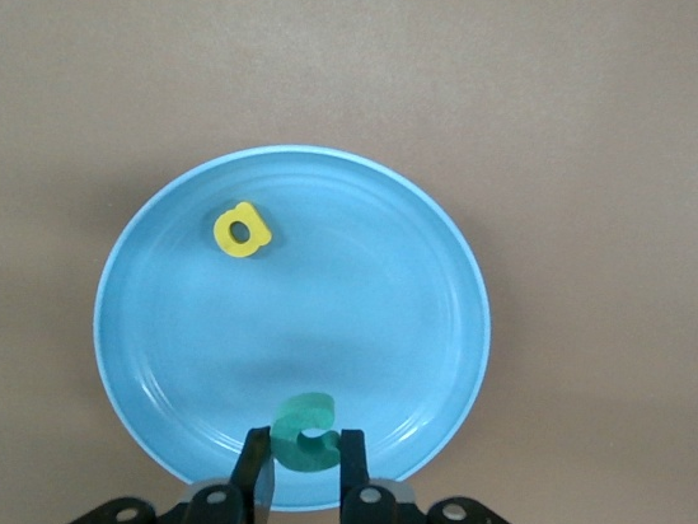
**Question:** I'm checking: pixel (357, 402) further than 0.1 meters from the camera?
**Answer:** yep

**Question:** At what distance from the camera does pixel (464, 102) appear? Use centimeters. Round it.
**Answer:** 25 centimeters

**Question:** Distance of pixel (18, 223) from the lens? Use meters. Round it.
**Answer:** 0.24 meters

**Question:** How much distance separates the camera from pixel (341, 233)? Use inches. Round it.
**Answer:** 10 inches

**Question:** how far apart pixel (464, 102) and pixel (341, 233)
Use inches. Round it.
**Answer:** 4 inches

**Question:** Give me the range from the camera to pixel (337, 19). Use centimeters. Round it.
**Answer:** 23 centimeters

